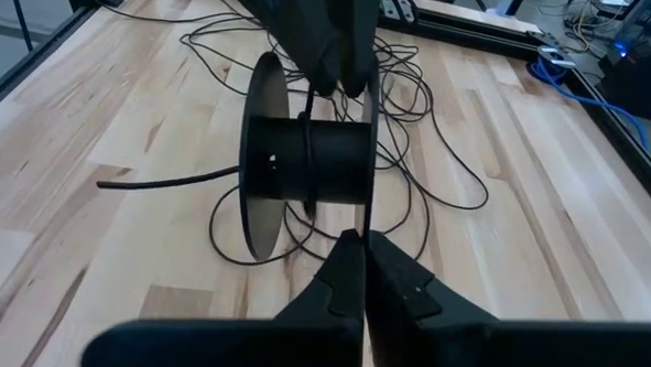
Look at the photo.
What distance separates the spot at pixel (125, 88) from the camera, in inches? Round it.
Approx. 15 inches
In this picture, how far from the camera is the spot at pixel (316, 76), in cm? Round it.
Approx. 13 centimeters
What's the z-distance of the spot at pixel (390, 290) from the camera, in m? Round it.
Approx. 0.07 meters
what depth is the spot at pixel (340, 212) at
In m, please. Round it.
Approx. 0.33 meters
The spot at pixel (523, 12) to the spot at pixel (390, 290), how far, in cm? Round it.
Approx. 405 centimeters
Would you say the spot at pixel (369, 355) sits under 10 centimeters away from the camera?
No
